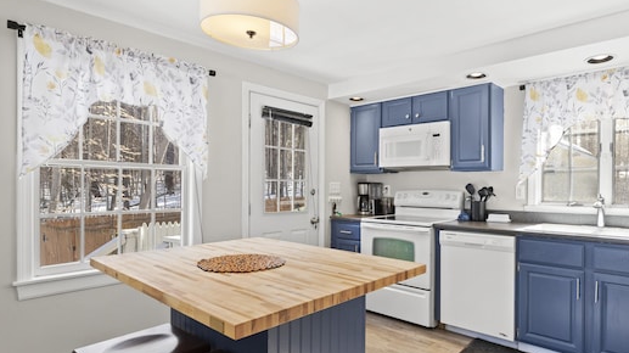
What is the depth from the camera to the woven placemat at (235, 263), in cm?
164.3
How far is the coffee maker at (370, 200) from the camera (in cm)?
435.2
